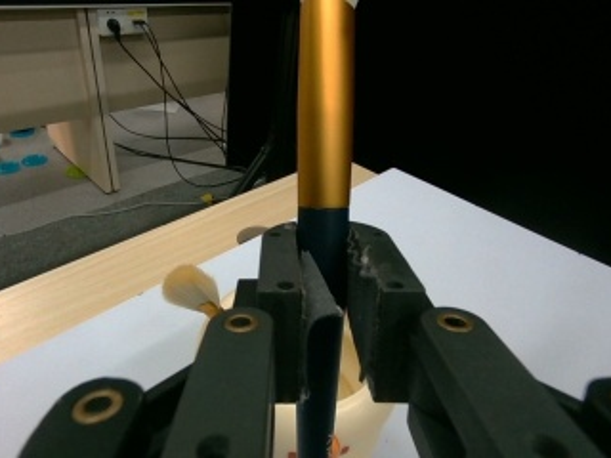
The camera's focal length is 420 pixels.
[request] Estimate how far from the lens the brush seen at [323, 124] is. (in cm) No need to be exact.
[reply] 8 cm
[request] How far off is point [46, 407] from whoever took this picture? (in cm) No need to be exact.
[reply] 26 cm
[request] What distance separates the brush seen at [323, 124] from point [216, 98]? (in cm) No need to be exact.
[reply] 229 cm
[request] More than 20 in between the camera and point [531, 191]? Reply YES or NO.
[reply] YES
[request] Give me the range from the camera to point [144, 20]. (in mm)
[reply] 1374 mm
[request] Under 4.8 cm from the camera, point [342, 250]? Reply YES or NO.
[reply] NO
